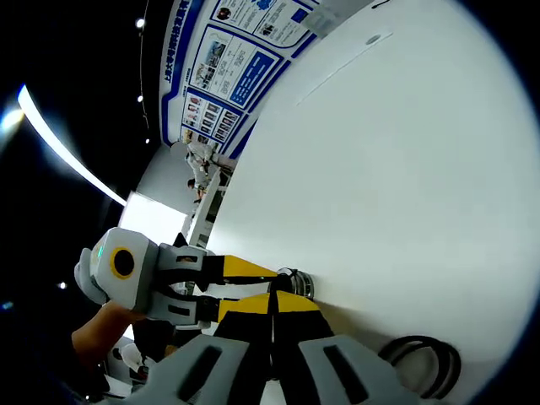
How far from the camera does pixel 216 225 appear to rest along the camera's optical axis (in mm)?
611

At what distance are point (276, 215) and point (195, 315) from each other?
0.157 meters

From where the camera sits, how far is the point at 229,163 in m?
2.133

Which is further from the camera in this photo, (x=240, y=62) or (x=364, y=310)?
(x=240, y=62)

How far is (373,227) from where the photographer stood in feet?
0.342

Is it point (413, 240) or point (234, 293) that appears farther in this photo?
point (234, 293)

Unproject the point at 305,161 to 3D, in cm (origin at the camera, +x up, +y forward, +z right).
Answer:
(6.2, 22.3, 4.2)

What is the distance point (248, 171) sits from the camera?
19.56 inches

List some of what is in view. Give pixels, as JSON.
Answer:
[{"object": "loose black rubber ring", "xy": [418, 359]}]

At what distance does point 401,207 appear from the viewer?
90 mm

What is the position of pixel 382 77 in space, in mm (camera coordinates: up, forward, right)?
(155, 136, 128)

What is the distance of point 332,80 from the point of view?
0.838 feet

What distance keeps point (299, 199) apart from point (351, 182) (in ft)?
0.240

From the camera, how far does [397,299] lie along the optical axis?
69mm

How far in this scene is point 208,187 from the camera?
1.991m

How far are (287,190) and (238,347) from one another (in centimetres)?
20.4

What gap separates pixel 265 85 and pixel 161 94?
189.3 centimetres

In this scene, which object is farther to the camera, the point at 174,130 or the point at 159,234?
the point at 159,234
